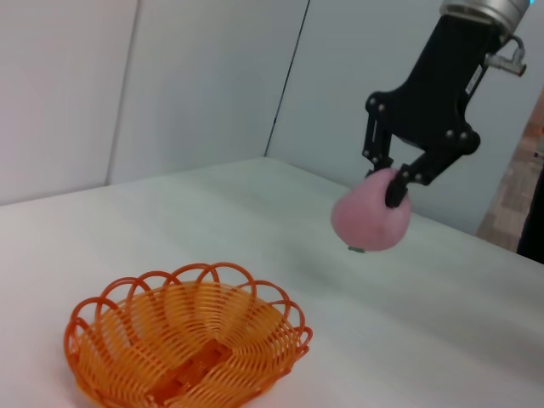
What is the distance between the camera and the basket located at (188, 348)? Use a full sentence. Measured from the camera, the basket located at (188, 348) is 33.8 cm away.
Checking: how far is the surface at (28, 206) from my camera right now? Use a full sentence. From the lens, the surface at (28, 206) is about 49.2 cm away.
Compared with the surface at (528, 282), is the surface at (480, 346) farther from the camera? No.
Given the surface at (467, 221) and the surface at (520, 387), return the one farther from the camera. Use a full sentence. Between the surface at (467, 221) and the surface at (520, 387), the greater distance from the camera belongs to the surface at (467, 221).
